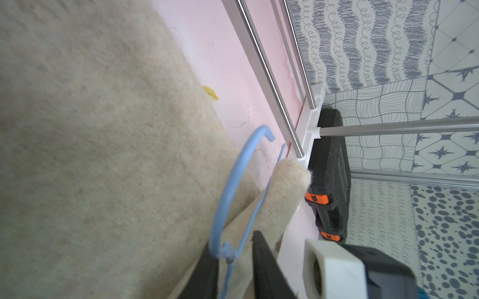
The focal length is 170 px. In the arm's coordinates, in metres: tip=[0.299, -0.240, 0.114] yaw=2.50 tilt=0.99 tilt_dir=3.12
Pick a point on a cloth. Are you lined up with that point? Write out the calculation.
Cloth: at (118, 154)
Where the gripper would land, going straight down: (171, 213)
Error right in the image ≈ -0.038 m
Error up in the image ≈ 0.046 m
Image right, in the arm's axes = (cos(yaw), sin(yaw)) = (cos(2.50), sin(2.50)) = (-0.801, 0.598)
Image up, in the arm's axes = (-sin(yaw), cos(yaw)) = (-0.598, -0.801)
Move = error right × image right + error up × image up = -0.038 × (-0.801, 0.598) + 0.046 × (-0.598, -0.801) = (0.003, -0.060) m
Goal = tip + move = (0.299, -0.240) + (0.003, -0.060) = (0.302, -0.300) m
Distance to move = √(0.003² + (-0.060)²) = 0.060 m
Lined up (within 0.02 m)? 0.060 ≥ 0.02, so no
